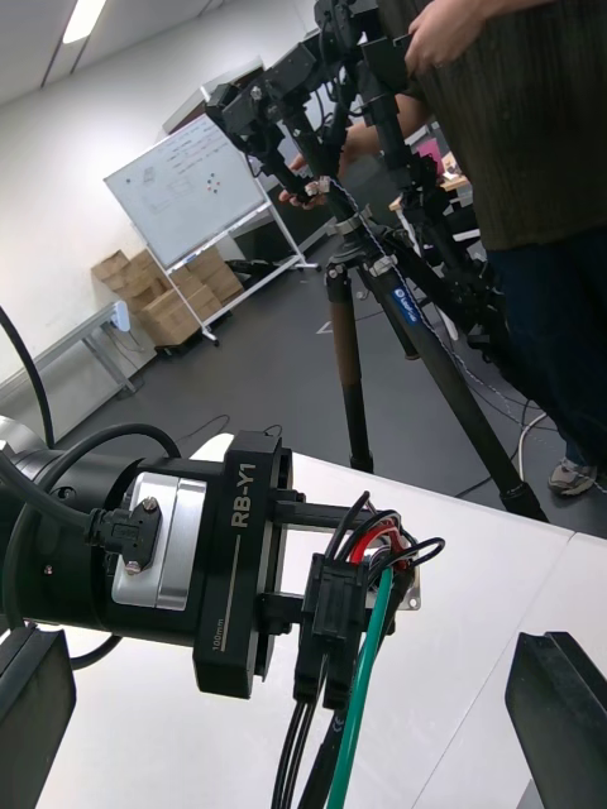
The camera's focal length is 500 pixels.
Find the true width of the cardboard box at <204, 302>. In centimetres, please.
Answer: 25.4 cm
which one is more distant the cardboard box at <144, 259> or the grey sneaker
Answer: the cardboard box
